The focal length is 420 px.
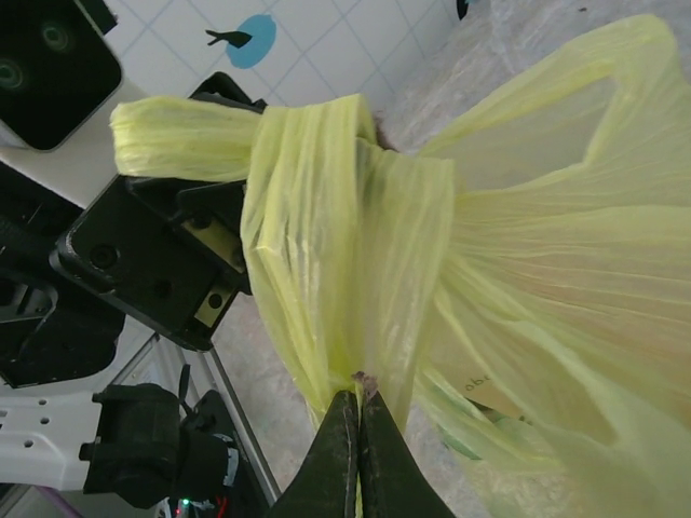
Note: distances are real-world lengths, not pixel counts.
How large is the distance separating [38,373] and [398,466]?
0.255 m

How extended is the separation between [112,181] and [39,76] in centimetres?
3.3

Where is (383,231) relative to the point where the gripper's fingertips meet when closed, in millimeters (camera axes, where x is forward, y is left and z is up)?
(15, -7, 42)

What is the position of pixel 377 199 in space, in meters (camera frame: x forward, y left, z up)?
(0.109, -0.007, 0.016)

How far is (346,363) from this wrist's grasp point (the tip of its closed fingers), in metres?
0.013

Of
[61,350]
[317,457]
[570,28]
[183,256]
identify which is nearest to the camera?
[317,457]

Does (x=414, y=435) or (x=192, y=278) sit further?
(x=414, y=435)

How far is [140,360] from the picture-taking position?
0.670 meters

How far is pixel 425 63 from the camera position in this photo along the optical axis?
2.180ft

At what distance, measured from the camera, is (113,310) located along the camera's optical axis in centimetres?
23.2

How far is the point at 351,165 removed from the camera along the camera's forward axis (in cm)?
10.0

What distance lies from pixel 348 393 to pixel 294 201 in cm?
4.5

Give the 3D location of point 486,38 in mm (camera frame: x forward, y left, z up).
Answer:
(606, -198, 320)

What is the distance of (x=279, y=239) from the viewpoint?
0.319 ft

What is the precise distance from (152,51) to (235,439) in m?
0.481

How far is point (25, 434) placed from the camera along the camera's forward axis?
0.313m

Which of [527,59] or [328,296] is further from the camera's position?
[527,59]

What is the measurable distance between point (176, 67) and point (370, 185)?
0.551m

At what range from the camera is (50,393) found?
33.8 cm

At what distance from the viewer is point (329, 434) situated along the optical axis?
72 mm

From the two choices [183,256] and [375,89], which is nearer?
[183,256]

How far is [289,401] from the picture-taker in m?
0.447

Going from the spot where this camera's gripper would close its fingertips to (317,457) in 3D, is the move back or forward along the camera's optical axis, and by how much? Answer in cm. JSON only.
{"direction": "back", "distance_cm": 3.0}

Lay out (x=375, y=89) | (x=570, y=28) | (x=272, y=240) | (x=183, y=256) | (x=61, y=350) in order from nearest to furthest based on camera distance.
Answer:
(x=272, y=240), (x=183, y=256), (x=61, y=350), (x=570, y=28), (x=375, y=89)

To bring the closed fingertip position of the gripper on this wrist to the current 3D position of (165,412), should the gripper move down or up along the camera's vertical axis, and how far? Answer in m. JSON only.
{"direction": "down", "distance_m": 0.101}

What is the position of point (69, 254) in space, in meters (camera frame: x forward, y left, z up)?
(0.124, 0.083, 0.002)

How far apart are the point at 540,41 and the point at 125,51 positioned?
51.9 centimetres
